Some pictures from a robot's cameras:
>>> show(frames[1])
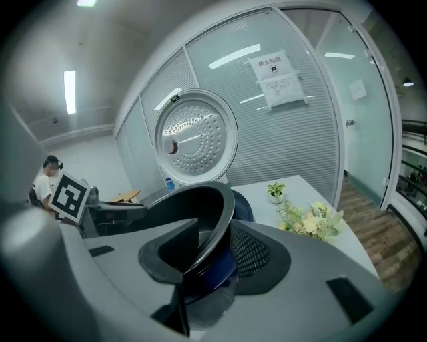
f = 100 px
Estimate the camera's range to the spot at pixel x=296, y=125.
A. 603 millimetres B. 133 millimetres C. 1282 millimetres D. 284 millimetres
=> A. 603 millimetres
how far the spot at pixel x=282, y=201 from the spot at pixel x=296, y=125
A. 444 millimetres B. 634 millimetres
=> B. 634 millimetres
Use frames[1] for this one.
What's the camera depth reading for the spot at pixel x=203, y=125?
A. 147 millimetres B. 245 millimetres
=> B. 245 millimetres
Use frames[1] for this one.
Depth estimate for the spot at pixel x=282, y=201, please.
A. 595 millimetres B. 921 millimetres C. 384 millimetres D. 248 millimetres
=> C. 384 millimetres
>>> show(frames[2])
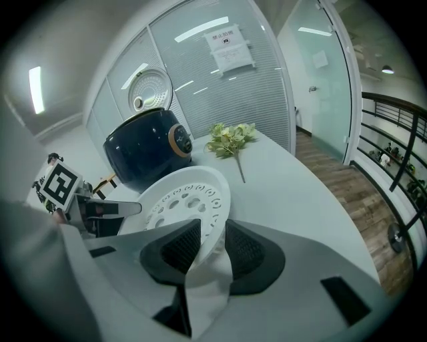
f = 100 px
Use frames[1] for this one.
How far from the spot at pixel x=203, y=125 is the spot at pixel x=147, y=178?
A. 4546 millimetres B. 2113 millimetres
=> B. 2113 millimetres
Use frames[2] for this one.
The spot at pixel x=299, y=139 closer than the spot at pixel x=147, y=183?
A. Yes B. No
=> B. No
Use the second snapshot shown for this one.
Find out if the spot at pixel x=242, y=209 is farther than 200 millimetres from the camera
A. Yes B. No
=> B. No
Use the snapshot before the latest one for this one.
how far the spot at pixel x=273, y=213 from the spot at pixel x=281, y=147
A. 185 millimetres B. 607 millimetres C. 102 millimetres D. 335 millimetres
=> B. 607 millimetres
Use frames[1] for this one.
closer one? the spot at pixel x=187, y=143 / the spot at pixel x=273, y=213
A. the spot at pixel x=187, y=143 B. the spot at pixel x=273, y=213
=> A. the spot at pixel x=187, y=143
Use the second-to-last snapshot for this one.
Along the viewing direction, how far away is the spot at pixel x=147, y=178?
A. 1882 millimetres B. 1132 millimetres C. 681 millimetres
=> A. 1882 millimetres
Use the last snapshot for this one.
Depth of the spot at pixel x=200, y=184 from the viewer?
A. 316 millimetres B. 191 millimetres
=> B. 191 millimetres
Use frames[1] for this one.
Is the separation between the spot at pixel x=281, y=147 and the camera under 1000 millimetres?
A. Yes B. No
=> A. Yes
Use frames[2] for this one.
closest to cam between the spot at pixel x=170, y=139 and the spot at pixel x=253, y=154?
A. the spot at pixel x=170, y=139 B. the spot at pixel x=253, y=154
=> A. the spot at pixel x=170, y=139
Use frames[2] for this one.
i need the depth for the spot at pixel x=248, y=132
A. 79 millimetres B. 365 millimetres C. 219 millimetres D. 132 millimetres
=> B. 365 millimetres
